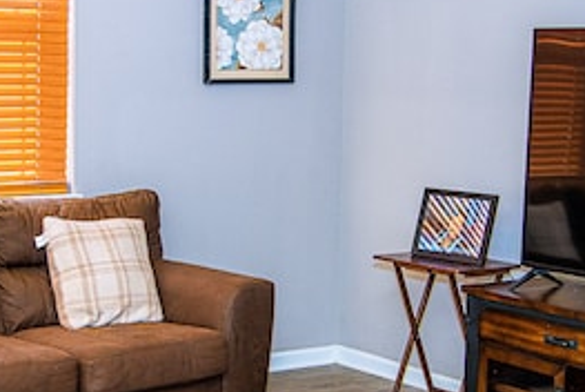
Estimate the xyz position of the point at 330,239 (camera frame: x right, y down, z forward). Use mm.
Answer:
(177, 205, 6274)

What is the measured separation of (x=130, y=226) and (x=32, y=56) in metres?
0.82

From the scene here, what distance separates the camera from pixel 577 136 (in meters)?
4.76

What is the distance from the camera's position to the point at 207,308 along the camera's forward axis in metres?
4.91

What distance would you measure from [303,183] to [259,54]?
0.65 metres

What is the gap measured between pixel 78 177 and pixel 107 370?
1235 millimetres

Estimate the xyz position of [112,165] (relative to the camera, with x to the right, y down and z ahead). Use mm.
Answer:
(-762, -127, 5555)

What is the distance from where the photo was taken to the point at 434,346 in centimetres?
574

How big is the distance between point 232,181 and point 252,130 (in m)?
0.25

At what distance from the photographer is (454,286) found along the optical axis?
5.19 m

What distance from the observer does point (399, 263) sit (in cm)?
524

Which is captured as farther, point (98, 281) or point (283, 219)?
point (283, 219)

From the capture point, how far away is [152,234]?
5344 mm

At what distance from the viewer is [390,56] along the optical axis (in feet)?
19.6

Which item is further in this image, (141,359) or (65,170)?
(65,170)

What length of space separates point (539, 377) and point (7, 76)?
2.38 meters

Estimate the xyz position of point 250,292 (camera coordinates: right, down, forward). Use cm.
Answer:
(-16, 36, 486)

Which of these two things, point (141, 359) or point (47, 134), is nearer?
point (141, 359)

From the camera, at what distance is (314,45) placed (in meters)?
6.12

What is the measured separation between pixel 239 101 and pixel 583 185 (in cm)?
176

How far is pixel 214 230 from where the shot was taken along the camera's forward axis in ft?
19.3
